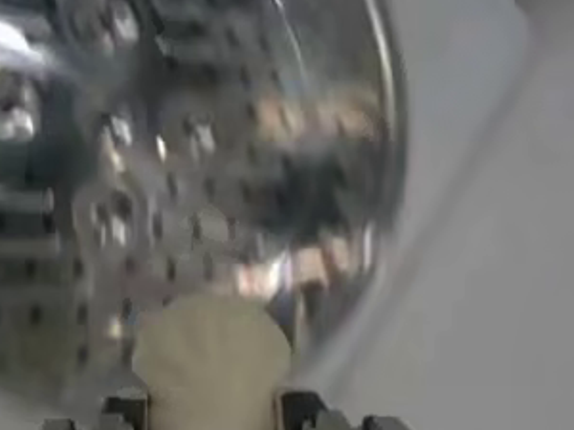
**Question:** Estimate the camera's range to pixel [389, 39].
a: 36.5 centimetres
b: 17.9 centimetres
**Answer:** a

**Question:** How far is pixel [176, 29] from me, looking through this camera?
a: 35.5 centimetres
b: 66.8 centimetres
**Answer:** a

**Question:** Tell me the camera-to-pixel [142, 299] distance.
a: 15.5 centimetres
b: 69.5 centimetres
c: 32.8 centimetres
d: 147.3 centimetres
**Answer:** c

